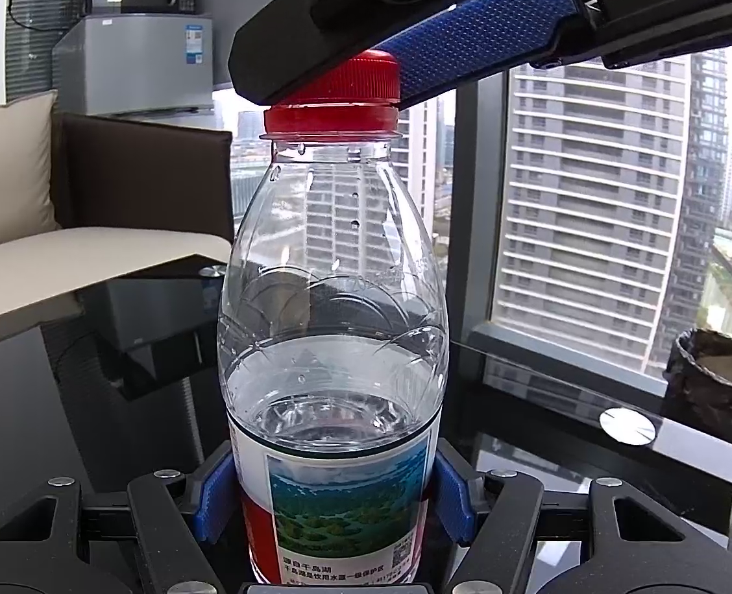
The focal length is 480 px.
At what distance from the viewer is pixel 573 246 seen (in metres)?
1.281

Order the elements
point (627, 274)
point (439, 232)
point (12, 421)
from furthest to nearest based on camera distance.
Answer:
point (439, 232), point (627, 274), point (12, 421)

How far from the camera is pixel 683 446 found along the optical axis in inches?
9.31

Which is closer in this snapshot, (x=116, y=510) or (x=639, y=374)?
(x=116, y=510)

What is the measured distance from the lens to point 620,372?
128.6cm

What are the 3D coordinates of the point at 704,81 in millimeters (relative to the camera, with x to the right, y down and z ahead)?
(841, -550, 889)

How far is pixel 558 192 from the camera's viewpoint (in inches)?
49.69

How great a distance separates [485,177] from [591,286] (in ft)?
1.417

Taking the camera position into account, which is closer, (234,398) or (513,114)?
(234,398)

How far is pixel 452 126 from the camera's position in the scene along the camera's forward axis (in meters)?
1.303

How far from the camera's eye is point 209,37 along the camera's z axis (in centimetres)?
156.9

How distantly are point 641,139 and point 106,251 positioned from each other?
49.95 inches

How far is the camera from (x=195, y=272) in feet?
1.870

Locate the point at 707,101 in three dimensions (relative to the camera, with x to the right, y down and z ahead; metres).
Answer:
(0.849, -0.501, 0.906)

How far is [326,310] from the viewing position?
0.306 ft

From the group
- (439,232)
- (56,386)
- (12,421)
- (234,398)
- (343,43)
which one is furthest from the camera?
(439,232)

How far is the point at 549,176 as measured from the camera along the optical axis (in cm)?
126.6

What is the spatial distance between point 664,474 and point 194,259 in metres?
0.602

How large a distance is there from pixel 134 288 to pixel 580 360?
1.273 meters

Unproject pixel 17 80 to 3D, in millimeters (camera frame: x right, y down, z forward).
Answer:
(-1390, -914, 1431)

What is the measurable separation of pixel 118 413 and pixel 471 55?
0.281 meters

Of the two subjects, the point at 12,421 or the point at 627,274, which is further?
the point at 627,274

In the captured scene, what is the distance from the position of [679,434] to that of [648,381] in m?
1.155
